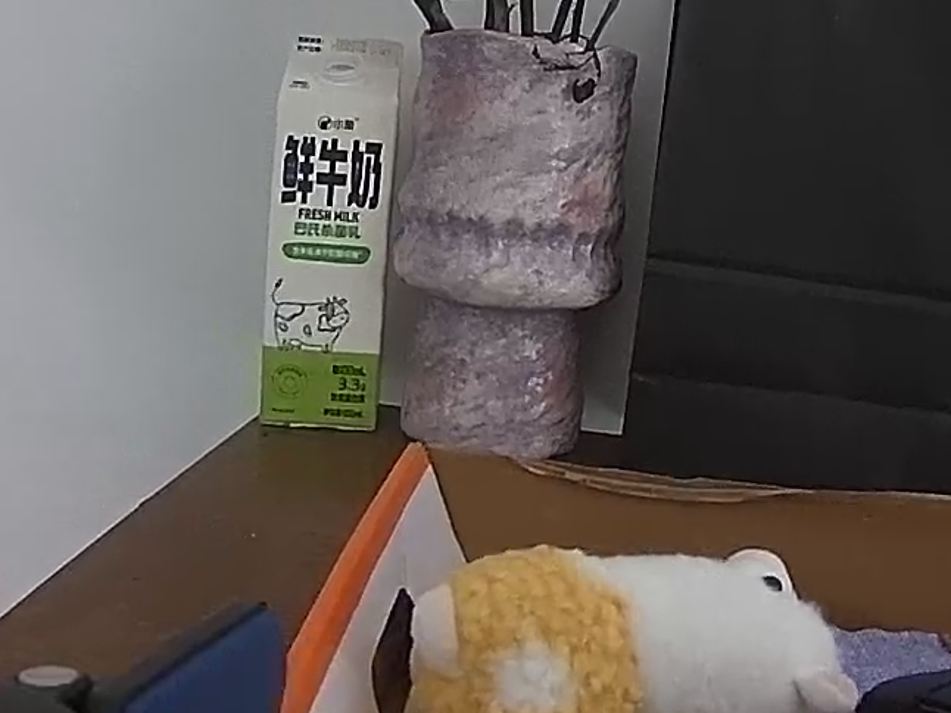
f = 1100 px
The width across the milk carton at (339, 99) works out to 70 mm.
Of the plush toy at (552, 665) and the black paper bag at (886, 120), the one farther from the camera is the black paper bag.
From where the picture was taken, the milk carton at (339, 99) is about 611 mm away.
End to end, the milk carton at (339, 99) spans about 231 mm.
